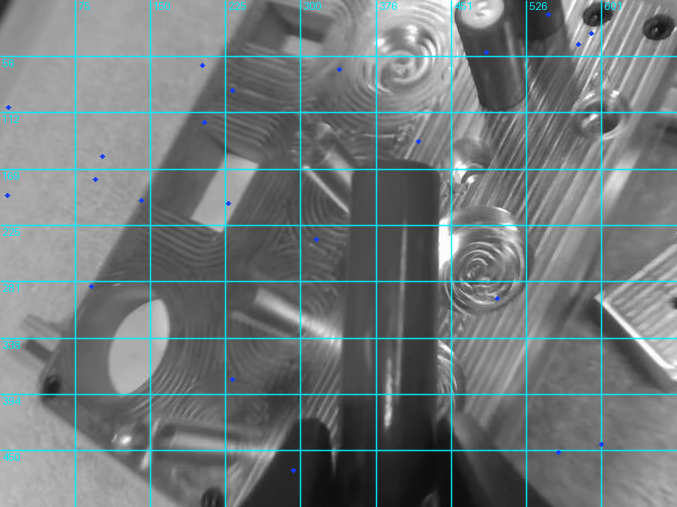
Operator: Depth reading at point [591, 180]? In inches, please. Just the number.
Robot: 9.0
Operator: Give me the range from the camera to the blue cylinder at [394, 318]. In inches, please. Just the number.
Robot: 3.9
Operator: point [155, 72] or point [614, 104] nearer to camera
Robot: point [614, 104]
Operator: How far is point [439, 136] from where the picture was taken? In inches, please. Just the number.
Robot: 10.0
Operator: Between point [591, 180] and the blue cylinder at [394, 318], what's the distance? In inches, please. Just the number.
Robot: 6.1
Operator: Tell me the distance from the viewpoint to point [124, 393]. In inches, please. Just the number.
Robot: 11.1
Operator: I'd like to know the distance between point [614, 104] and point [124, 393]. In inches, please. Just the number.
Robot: 8.7
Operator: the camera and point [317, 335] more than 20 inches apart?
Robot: no
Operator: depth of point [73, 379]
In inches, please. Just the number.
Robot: 11.3
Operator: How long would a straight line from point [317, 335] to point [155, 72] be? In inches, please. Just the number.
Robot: 9.1
